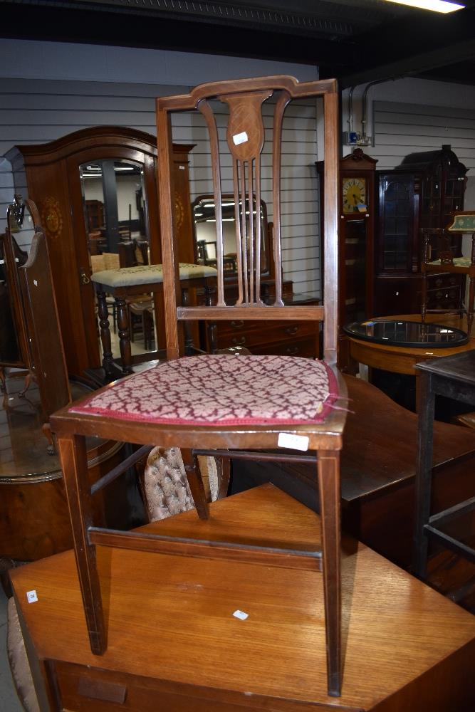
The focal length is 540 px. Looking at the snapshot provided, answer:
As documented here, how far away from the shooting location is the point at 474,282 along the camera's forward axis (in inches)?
177

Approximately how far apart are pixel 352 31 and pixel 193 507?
4.38m

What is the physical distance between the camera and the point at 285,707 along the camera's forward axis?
101 centimetres

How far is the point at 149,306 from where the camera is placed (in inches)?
151

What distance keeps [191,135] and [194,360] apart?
3787mm

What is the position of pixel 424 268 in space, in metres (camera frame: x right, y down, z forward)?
(1.58, -0.74, 4.61)

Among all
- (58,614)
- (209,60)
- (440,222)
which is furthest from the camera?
(440,222)

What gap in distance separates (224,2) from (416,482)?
12.1 ft

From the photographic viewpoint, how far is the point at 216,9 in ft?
12.8

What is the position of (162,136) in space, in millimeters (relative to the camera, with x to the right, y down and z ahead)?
(-177, -520, 1286)

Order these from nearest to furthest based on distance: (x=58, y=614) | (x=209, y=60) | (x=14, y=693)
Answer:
(x=58, y=614) → (x=14, y=693) → (x=209, y=60)

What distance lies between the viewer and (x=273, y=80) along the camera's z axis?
121 cm

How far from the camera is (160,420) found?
0.94m

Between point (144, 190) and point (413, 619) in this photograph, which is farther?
point (144, 190)

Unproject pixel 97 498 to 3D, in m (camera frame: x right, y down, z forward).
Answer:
(-0.59, 0.60, 2.30)

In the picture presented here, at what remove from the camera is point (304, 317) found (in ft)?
4.25

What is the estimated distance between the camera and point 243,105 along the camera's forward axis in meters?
1.27

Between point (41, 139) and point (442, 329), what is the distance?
128 inches

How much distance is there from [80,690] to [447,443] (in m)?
1.37

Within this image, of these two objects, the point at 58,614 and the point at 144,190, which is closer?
the point at 58,614

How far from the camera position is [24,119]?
3.88m

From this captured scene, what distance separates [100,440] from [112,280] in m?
0.94

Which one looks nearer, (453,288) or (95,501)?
(95,501)
